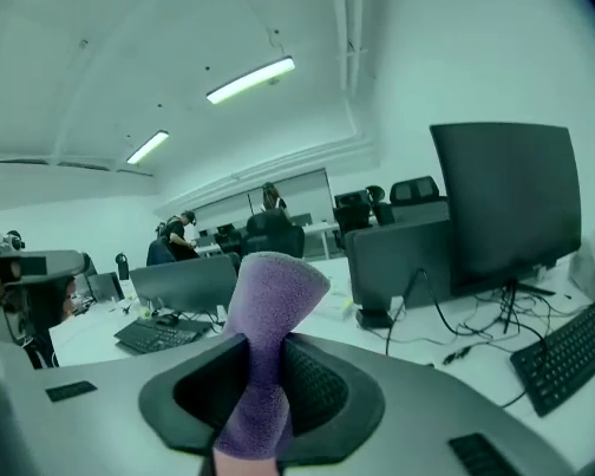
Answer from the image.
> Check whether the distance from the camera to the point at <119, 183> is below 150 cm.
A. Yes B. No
B. No
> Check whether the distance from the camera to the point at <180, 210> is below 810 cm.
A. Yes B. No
A. Yes
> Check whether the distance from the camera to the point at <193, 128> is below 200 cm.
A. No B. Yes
A. No
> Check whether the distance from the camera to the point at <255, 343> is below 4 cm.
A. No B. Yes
A. No
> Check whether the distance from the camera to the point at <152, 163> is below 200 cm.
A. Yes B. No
B. No
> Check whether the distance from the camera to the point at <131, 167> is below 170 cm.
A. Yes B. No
B. No
